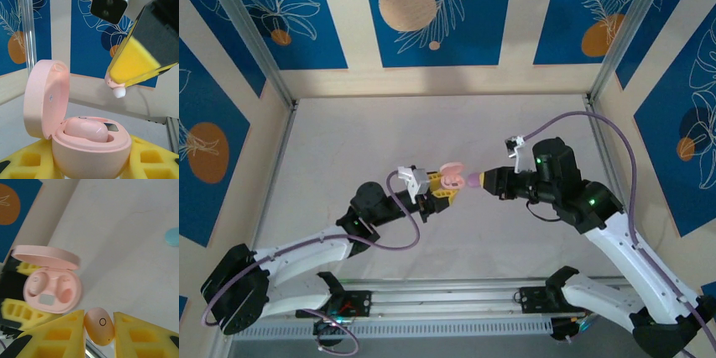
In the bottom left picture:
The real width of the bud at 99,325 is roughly 15 mm.
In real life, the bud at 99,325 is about 21 mm long.
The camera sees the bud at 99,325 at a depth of 82 mm.
